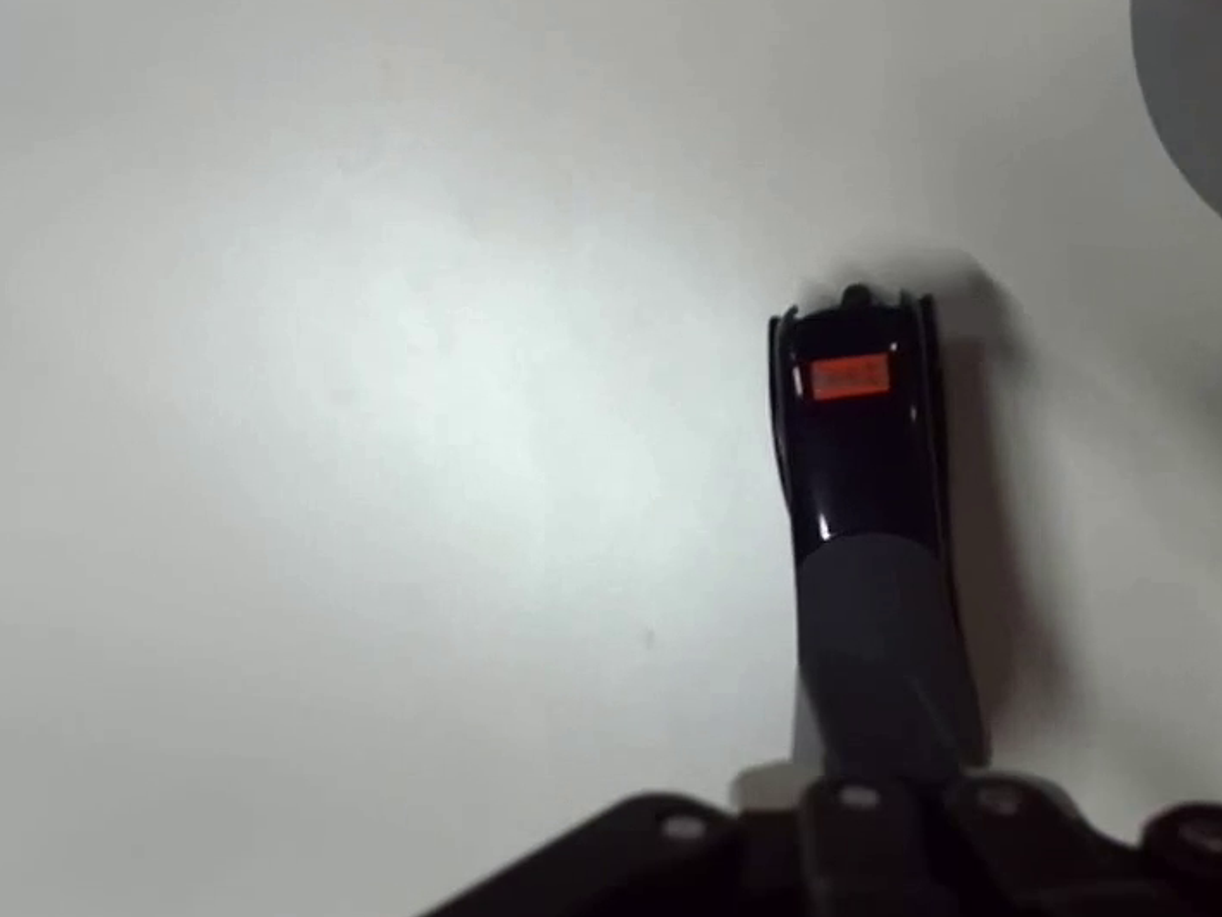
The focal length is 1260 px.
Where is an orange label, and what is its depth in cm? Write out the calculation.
Position in the image: (852, 376)
Endpoints: (806, 382), (892, 372)
Span in pixels = √((892 − 806)² + (382 − 372)²) = 87 px
Physical span ≈ 1.7 cm
Depth = focal length × physical span ÷ span in pixels = 1260 × 1.7 ÷ 87 = 24.6 cm
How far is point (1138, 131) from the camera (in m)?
0.264
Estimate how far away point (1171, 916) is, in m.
0.101
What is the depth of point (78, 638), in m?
0.365
